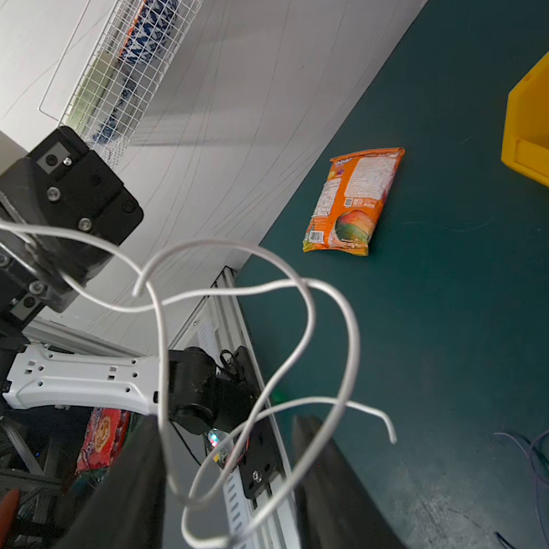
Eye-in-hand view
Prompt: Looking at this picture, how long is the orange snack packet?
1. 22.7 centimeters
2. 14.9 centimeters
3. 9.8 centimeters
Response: 2

